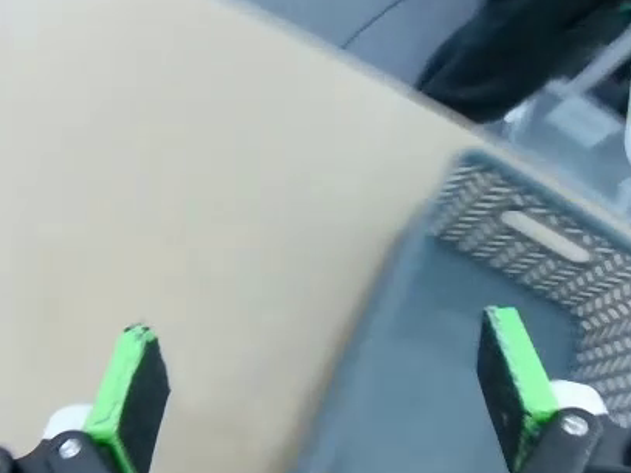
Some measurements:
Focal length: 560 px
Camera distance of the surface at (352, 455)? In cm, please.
Maybe 40.4cm.
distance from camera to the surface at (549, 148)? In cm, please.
Depth: 175.3cm.
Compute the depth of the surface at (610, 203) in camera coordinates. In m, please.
Roughly 1.663m.
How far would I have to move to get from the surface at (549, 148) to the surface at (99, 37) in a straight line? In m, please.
Approximately 1.614m.
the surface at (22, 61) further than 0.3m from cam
Yes.
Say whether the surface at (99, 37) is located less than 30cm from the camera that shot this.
No.
